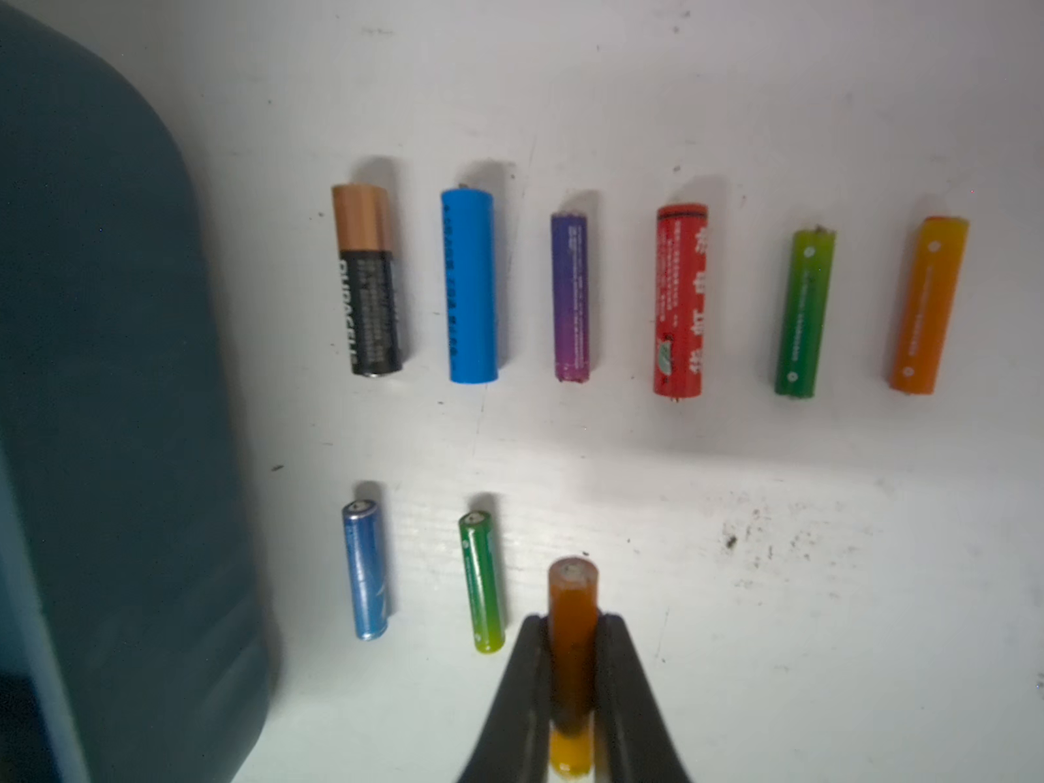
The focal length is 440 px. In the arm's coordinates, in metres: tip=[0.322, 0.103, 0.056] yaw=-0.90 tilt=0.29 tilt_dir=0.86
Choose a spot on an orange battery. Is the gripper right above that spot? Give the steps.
Orange battery: pixel (571, 630)
Going straight down, the gripper lands at: (562, 641)
Gap right in the image ≈ 0.002 m
Gap up in the image ≈ 0.010 m
Image right, in the arm's axes = (cos(yaw), sin(yaw)) = (cos(-0.90), sin(-0.90)) = (0.622, -0.783)
Image up, in the arm's axes = (-sin(yaw), cos(yaw)) = (0.783, 0.622)
Move = gap right · image right + gap up · image up = 0.002 · (0.622, -0.783) + 0.010 · (0.783, 0.622) = (0.009, 0.005) m
Target = tip + move = (0.322, 0.103) + (0.009, 0.005) = (0.331, 0.108) m
Distance to move = √(0.009² + 0.005²) = 0.010 m
Lined up (within 0.02 m)? 0.010 < 0.02, so yes
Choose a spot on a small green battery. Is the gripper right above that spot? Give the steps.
Small green battery: pixel (483, 583)
Going straight down, the gripper lands at: (562, 641)
Gap right in the image ≈ -0.027 m
Gap up in the image ≈ -0.014 m, after correcting for the viewing angle (in raw pixels, the point is above the landing spot)
Image right, in the arm's axes = (cos(yaw), sin(yaw)) = (cos(-0.90), sin(-0.90)) = (0.622, -0.783)
Image up, in the arm's axes = (-sin(yaw), cos(yaw)) = (0.783, 0.622)
Move = gap right · image right + gap up · image up = -0.027 · (0.622, -0.783) + (-0.014) · (0.783, 0.622) = (-0.028, 0.012) m
Target = tip + move = (0.322, 0.103) + (-0.028, 0.012) = (0.294, 0.115) m
Distance to move = √((-0.028)² + 0.012²) = 0.030 m
Lined up (within 0.02 m)? 0.030 ≥ 0.02, so no
